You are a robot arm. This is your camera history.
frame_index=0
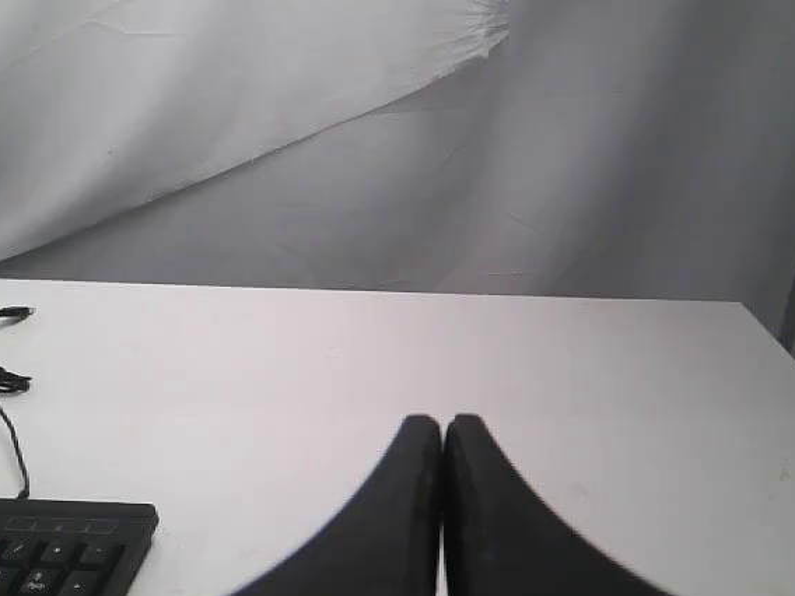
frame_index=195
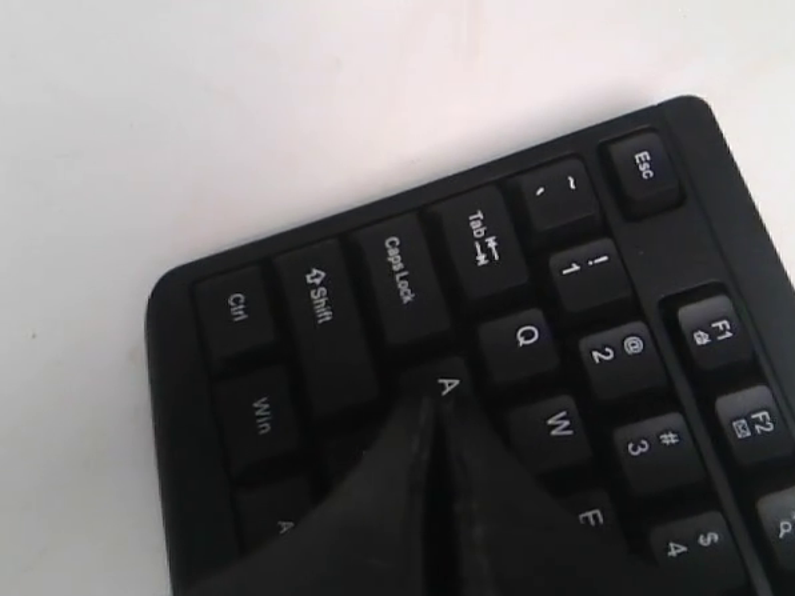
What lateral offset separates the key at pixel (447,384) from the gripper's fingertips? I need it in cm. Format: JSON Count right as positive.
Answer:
{"right_cm": 0.3}
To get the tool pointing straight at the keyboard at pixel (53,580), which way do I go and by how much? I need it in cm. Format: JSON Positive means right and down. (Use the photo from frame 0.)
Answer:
{"right_cm": -17.5, "down_cm": 15.9}
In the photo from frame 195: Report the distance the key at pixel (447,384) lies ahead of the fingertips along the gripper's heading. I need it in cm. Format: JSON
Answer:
{"result_cm": 2.2}
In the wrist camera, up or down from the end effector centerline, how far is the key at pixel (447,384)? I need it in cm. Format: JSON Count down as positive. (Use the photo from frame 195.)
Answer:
{"down_cm": -0.7}
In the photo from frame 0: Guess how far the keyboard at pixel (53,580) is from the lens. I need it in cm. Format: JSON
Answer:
{"result_cm": 32.4}
